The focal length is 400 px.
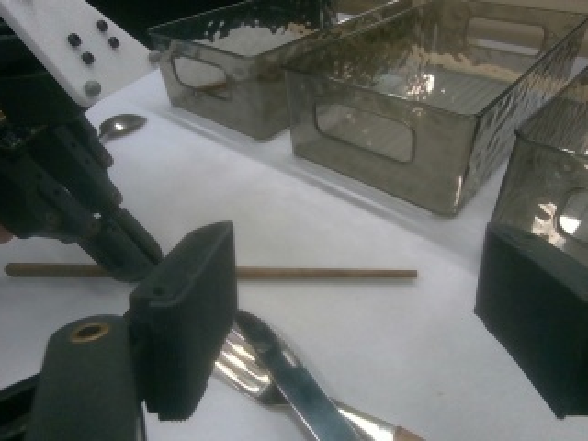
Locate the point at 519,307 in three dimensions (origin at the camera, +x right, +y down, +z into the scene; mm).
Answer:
(48, 19, 82)

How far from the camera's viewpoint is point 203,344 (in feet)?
0.247

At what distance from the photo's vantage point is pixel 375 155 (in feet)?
0.911

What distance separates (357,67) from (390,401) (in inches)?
12.05

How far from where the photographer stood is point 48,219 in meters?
0.193

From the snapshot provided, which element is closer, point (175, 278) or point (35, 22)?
point (175, 278)

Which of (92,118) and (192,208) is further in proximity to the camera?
(92,118)

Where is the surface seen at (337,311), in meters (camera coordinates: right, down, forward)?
(0.024, 0.050, 0.219)

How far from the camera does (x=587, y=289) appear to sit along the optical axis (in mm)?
67

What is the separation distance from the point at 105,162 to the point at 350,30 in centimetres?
26.3

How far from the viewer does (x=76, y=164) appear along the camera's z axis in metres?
0.218

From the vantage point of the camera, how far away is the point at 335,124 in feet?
0.974

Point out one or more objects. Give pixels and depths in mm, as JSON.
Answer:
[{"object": "fork", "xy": [248, 362], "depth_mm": 199}, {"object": "knife", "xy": [300, 390], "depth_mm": 175}]

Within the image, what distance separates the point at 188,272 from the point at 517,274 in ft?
0.222

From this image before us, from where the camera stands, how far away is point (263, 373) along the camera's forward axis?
193 millimetres

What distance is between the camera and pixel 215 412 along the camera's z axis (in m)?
0.184

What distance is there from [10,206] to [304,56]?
8.92 inches

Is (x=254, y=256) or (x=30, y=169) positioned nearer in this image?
(x=30, y=169)
